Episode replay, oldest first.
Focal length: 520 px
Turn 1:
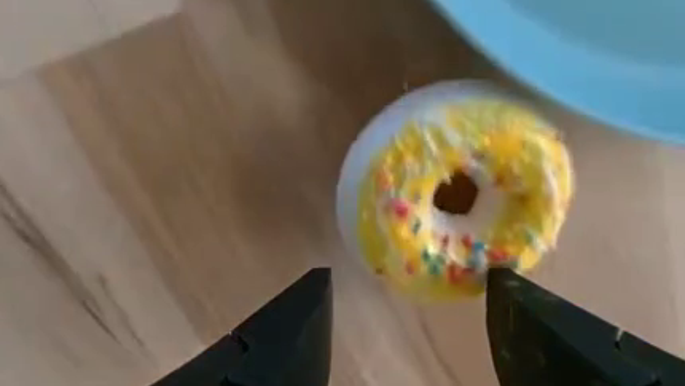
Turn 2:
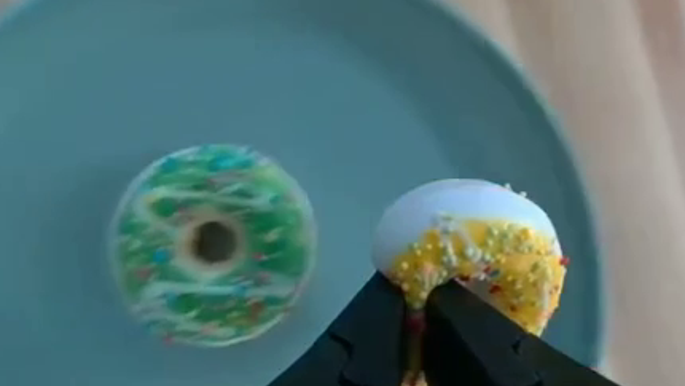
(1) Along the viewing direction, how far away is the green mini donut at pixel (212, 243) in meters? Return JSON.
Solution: {"estimate_m": 0.134}
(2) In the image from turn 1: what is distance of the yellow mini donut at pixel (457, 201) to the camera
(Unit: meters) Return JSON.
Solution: {"estimate_m": 0.108}
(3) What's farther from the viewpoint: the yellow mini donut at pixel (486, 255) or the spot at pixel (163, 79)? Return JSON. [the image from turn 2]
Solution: {"estimate": "spot at pixel (163, 79)"}
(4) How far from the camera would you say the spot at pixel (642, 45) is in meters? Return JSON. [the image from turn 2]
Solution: {"estimate_m": 0.170}
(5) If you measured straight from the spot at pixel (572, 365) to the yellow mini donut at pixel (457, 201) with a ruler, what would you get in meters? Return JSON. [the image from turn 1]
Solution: {"estimate_m": 0.046}
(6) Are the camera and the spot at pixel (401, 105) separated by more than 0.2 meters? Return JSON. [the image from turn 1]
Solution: {"estimate": false}
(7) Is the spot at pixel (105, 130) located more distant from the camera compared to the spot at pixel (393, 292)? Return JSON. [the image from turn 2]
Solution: {"estimate": true}
